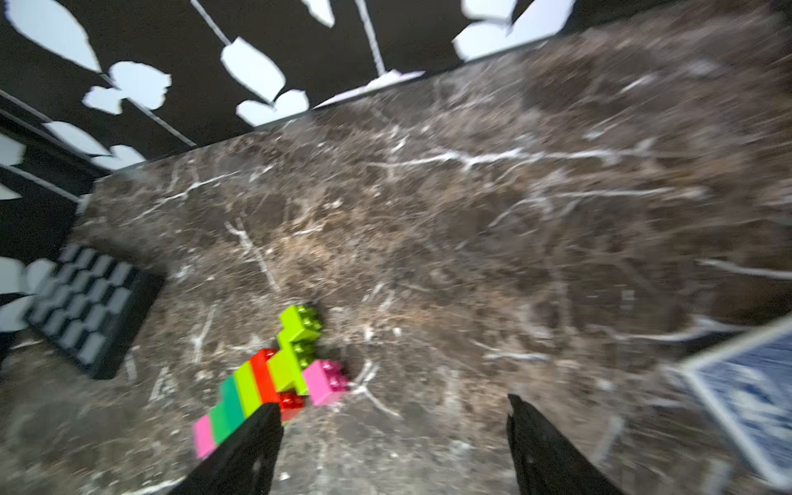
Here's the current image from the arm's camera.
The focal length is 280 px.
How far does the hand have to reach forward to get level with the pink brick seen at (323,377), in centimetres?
About 11.6 centimetres.
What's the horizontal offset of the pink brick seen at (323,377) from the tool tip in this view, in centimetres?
About 6.5 centimetres to the left, I think.
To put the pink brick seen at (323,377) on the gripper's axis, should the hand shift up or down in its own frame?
It's down in the gripper's frame.
